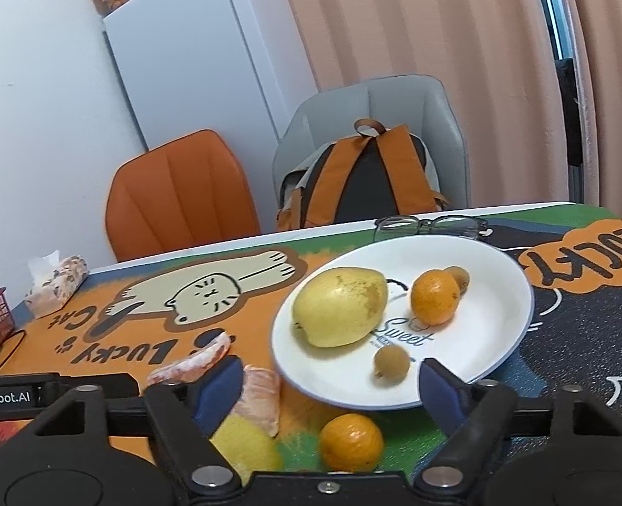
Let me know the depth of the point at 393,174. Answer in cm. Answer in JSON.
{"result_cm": 72.4}
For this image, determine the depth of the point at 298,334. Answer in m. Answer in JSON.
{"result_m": 0.321}
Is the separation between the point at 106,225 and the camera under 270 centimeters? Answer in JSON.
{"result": true}
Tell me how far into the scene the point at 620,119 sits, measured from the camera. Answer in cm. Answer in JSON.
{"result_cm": 111.6}
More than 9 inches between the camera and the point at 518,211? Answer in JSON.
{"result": true}
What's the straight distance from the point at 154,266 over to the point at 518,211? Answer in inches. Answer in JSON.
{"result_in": 22.6}
